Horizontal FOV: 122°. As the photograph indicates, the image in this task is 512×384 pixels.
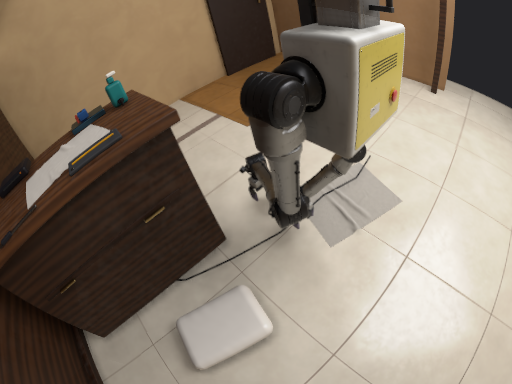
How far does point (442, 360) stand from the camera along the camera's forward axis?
2.069ft

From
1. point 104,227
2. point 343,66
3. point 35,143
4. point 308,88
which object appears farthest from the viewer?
point 35,143

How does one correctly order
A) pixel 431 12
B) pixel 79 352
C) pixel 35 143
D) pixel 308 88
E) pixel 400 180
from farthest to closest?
1. pixel 35 143
2. pixel 431 12
3. pixel 400 180
4. pixel 79 352
5. pixel 308 88

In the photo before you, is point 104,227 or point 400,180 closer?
point 104,227

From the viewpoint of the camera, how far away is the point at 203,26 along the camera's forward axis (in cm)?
260.6

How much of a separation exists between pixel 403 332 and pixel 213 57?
3.520 metres

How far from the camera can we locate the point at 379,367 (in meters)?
0.714

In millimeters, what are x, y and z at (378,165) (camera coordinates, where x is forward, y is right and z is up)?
(1471, 825, 178)

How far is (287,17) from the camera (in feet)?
9.947

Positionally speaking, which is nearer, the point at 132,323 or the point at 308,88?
the point at 308,88

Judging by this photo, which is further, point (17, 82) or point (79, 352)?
point (17, 82)

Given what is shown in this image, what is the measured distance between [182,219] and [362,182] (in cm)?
107.3

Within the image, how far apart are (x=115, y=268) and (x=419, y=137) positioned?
2.174 metres

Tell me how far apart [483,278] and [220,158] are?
6.328 ft

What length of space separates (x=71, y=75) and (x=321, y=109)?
2777 millimetres

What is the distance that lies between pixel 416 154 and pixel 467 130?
0.802m

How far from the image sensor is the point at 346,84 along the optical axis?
1.266 feet

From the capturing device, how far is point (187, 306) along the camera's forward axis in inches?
42.52

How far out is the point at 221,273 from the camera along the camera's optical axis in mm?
1181

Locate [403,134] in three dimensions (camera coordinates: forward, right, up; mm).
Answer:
(1639, 1180, 460)

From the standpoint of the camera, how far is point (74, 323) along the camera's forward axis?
2.646 feet

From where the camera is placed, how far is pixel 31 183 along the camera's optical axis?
2.259 feet

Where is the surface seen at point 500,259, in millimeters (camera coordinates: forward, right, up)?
(807, 1368, -378)
